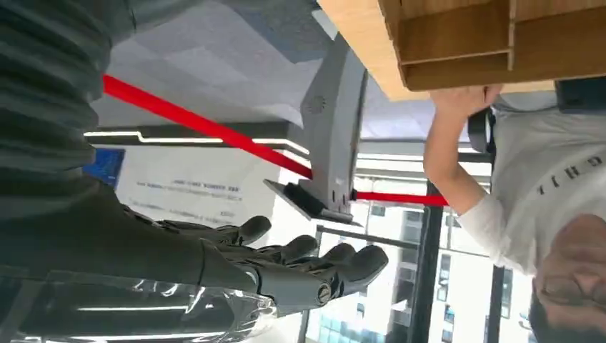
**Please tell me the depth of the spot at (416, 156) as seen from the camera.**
3.37 meters.

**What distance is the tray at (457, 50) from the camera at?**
0.29 meters.

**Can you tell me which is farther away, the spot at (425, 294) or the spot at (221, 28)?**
The spot at (425, 294).

